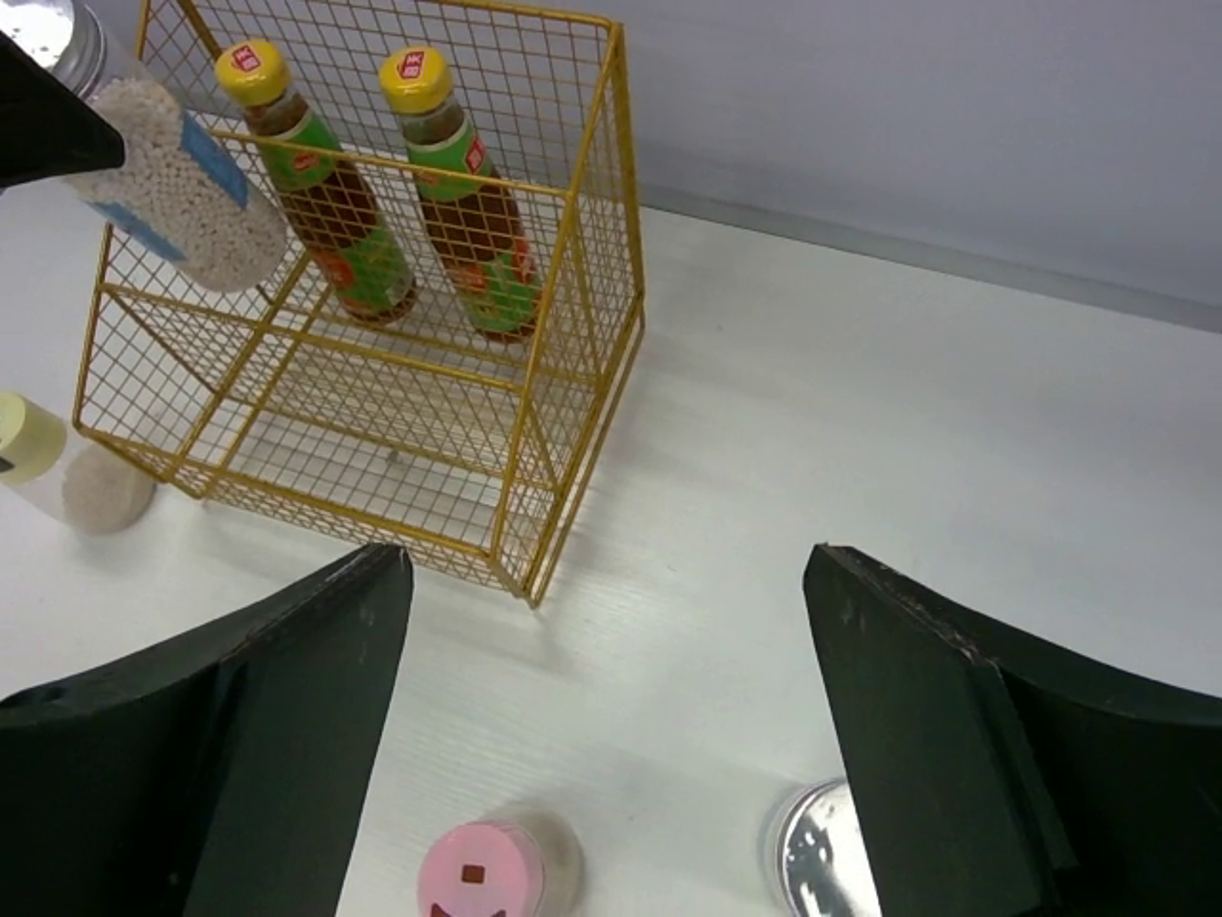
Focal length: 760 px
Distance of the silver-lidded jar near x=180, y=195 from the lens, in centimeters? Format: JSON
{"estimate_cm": 32.2}
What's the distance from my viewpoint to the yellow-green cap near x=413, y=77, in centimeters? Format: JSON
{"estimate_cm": 33.8}
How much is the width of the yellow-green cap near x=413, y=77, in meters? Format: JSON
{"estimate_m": 0.031}
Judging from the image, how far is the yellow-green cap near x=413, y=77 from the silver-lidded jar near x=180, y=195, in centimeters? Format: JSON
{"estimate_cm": 11.4}
